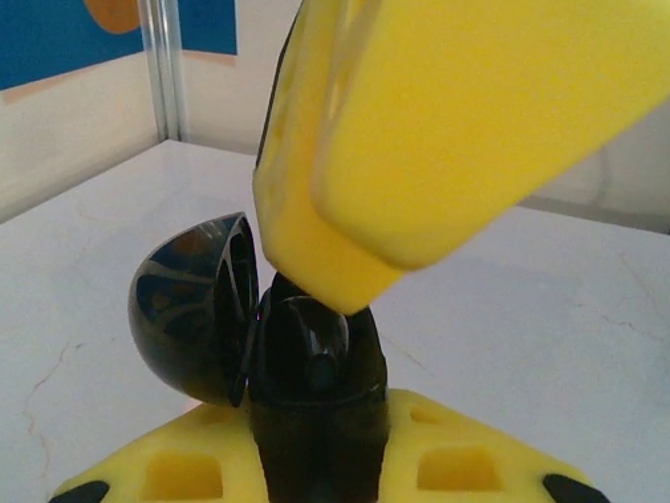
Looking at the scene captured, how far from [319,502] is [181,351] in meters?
0.029

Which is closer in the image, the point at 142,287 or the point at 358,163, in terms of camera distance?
the point at 358,163

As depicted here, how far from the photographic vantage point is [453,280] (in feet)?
1.651

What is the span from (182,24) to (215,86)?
0.103m

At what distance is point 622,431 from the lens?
1.183ft

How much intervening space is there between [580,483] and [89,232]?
0.575 metres

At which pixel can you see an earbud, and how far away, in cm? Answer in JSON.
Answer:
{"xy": [324, 361], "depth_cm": 7.0}

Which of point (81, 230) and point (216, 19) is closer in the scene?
point (81, 230)

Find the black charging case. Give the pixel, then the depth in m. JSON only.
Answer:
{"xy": [317, 470], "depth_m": 0.071}

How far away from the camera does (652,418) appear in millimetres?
371

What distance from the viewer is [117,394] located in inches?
14.54

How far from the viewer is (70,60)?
2.105 ft

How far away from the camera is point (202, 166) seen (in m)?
0.717

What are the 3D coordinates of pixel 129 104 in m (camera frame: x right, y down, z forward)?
(-0.306, -0.219, 0.755)

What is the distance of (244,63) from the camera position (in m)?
0.755

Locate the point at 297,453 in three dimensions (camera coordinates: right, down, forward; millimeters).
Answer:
(-5, 26, 70)

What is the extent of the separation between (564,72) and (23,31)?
27.20 inches

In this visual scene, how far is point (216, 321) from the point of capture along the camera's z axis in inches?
2.65
